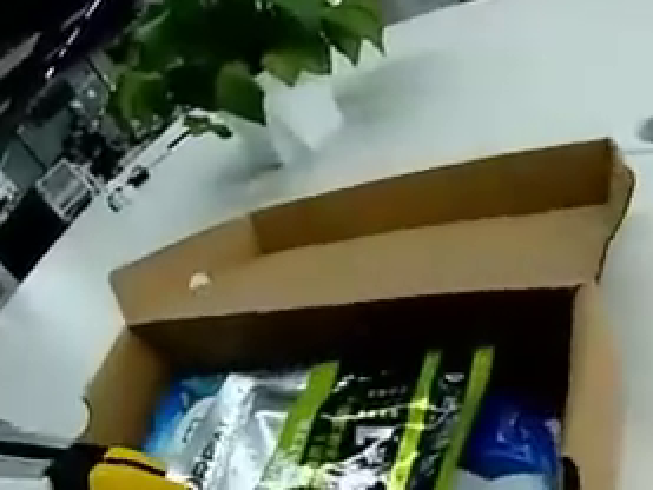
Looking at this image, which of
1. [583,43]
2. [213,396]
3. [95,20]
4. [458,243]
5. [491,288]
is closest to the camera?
[491,288]

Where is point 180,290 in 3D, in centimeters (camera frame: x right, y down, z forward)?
(-10.9, 3.2, 35.9)

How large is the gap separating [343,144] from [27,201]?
8.447 ft

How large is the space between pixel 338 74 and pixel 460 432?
83.8 cm

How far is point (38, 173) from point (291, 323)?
6339 millimetres

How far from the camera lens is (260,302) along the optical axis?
254 mm

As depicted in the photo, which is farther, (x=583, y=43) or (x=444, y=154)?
(x=583, y=43)

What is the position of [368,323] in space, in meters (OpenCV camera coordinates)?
(0.017, 0.033, 0.204)

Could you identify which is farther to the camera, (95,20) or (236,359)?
(95,20)

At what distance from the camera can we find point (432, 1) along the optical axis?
389.6cm

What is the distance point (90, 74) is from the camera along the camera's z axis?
5467 mm

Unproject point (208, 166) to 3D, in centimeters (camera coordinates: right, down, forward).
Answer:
(-22.0, -14.9, 90.1)

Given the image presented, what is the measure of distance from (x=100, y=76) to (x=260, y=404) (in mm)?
6390

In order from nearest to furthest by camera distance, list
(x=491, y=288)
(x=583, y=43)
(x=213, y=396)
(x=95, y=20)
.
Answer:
1. (x=491, y=288)
2. (x=213, y=396)
3. (x=583, y=43)
4. (x=95, y=20)

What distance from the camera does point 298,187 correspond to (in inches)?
22.57

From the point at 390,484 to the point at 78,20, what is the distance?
6.63 meters

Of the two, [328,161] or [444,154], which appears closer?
[444,154]

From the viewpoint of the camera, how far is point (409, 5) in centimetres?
411.6

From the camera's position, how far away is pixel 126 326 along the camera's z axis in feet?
1.03

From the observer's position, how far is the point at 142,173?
46.68 inches

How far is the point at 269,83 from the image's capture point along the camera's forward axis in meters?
0.58

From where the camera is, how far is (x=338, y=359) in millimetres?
225

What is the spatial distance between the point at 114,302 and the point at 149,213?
283 millimetres
